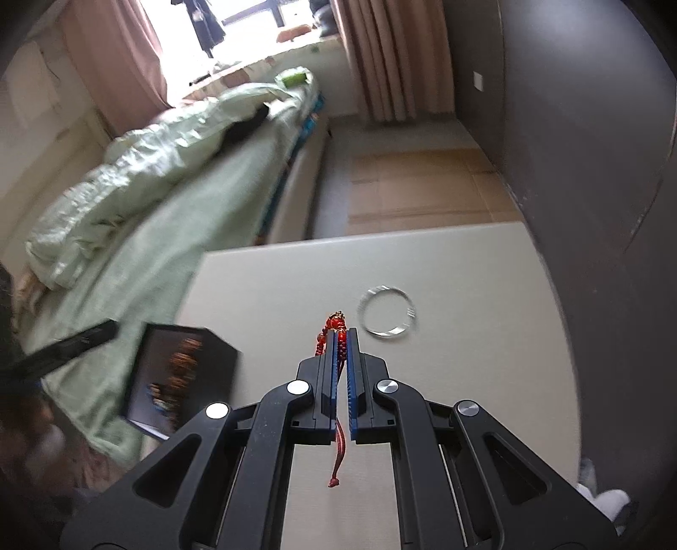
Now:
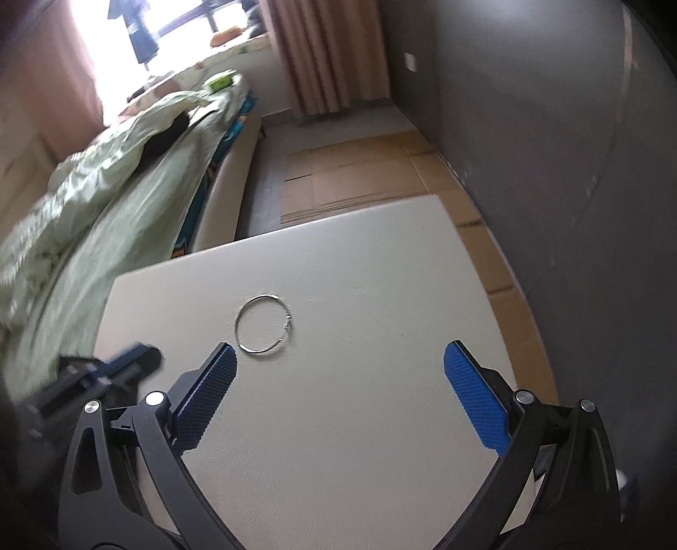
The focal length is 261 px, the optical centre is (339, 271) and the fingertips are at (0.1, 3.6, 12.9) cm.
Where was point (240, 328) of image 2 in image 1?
[365, 314]
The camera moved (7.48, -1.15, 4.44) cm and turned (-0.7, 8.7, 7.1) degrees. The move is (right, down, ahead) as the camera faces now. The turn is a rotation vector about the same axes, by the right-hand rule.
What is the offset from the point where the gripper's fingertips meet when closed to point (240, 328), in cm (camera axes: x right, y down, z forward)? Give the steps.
In image 1: (365, 314)
Lens distortion: too large to triangulate
Depth ~ 20.3 cm
Right of the camera ~ -8.2 cm
Down from the camera ~ 4.8 cm
From the fingertips = (right, down, depth) - fingertips = (-8.2, 4.8, 20.3) - (0.1, 3.6, 12.9) = (-8.3, 1.2, 7.4) cm
Would closing now pinch that exact spot? no
